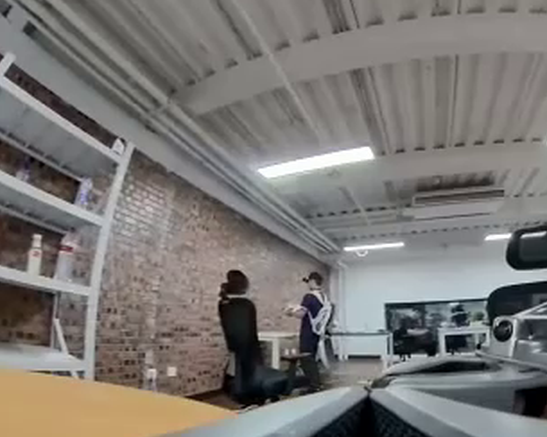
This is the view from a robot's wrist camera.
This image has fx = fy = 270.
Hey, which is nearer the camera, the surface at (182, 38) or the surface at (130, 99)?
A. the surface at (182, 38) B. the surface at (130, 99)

A.

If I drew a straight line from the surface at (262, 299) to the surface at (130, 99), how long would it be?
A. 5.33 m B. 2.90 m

B.

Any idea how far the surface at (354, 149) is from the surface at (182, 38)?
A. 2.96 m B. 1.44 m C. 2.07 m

C.

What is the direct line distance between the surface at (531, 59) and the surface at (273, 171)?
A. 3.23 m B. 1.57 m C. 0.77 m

A.

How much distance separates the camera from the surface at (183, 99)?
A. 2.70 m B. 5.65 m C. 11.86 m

A.

